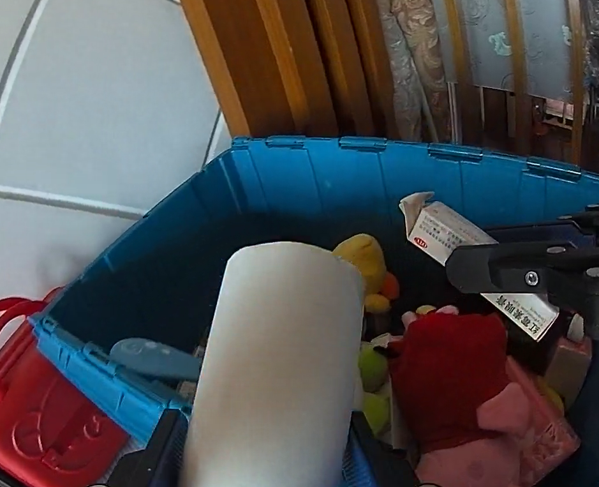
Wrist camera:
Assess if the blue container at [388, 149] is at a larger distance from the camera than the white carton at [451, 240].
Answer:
yes
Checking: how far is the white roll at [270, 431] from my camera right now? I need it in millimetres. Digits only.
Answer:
82
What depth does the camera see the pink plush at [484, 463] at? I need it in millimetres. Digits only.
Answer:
241
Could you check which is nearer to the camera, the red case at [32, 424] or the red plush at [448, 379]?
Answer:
red plush
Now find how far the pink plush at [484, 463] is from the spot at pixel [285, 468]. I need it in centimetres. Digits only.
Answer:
24.5
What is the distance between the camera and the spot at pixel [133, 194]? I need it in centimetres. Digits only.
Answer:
66.2
